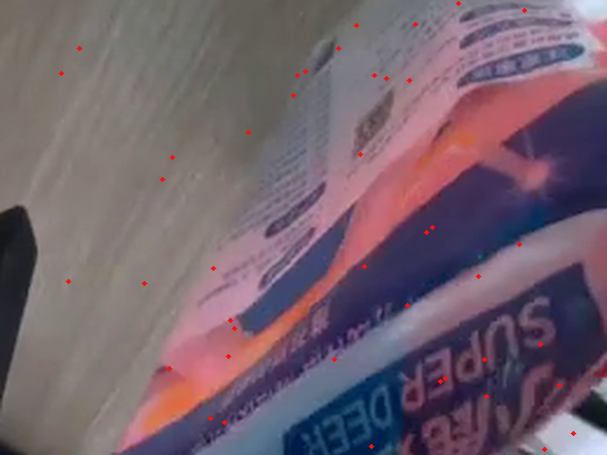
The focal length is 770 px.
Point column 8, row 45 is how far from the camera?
roughly 27.1 cm
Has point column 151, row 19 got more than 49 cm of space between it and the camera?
no
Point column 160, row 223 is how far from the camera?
roughly 29.5 cm
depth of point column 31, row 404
roughly 37.1 cm
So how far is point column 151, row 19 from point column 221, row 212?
roughly 7.3 cm
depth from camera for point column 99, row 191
roughly 29.4 cm
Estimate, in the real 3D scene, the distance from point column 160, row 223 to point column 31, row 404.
roughly 14.3 cm
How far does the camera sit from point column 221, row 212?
roughly 28.5 cm
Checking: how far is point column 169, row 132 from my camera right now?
roughly 27.3 cm
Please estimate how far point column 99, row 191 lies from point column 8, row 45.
roughly 6.1 cm
